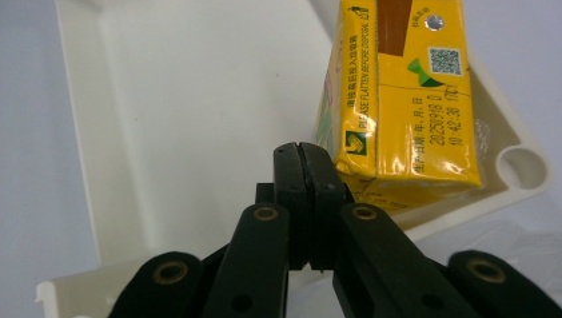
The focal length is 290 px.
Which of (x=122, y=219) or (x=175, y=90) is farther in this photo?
(x=175, y=90)

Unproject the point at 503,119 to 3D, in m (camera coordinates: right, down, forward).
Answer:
(0.085, -0.015, 0.110)

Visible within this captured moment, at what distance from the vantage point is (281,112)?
206 millimetres

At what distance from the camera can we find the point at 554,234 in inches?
6.55

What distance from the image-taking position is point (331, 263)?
0.08m

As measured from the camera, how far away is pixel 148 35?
0.24m

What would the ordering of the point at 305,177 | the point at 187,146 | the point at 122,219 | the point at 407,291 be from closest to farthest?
1. the point at 407,291
2. the point at 305,177
3. the point at 122,219
4. the point at 187,146

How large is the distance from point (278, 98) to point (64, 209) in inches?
6.74

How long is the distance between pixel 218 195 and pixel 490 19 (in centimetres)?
23.7

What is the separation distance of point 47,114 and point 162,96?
9.8 centimetres

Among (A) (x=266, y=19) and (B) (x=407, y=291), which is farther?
(A) (x=266, y=19)

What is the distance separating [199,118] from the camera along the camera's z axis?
0.694ft

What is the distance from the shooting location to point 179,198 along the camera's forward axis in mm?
196

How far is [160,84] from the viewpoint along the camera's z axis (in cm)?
22.3

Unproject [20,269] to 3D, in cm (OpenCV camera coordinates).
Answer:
(-17.6, 7.5, 19.5)

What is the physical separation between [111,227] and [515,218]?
24.4cm

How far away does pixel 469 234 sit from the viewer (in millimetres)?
172

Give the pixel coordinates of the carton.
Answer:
[405, 99]
